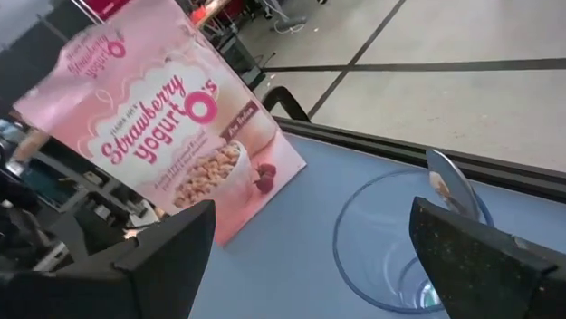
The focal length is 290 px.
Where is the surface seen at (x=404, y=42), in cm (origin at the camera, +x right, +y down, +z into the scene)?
(82.6, -79.7, 199.9)

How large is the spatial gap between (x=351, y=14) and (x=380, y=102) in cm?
141.5

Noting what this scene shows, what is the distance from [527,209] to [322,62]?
2364 mm

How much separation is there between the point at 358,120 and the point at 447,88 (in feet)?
1.619

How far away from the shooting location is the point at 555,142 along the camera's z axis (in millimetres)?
1064

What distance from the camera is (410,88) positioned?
5.511 ft

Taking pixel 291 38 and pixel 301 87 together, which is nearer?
pixel 301 87

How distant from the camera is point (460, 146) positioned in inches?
50.14

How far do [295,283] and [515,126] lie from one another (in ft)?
4.210

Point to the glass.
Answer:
(399, 248)

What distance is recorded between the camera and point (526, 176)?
0.895ft

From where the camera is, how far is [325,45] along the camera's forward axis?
265.1 cm

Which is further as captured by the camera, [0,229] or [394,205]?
[394,205]

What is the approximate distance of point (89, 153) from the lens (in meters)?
0.336

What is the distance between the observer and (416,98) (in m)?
1.610

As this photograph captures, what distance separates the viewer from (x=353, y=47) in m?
2.341

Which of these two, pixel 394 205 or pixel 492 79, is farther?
pixel 492 79

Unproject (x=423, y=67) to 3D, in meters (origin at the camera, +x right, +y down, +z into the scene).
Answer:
(0.826, -0.541, 1.729)
